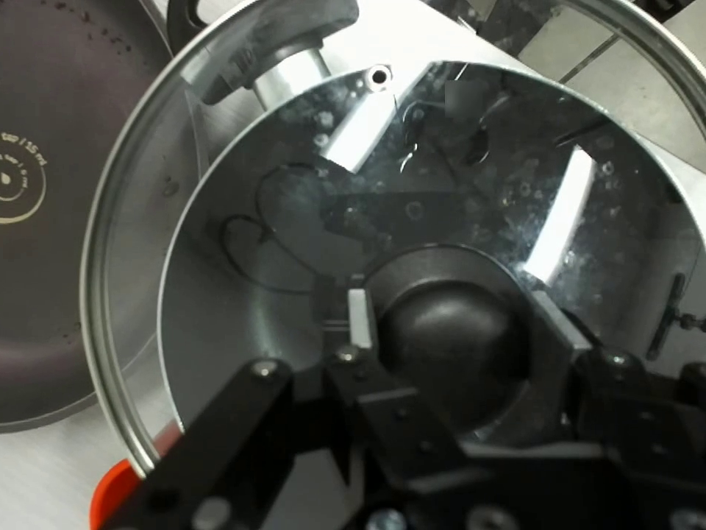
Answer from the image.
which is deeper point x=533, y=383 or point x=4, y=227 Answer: point x=4, y=227
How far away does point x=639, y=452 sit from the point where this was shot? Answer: 90 millimeters
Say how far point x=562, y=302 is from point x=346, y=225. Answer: 88 millimeters
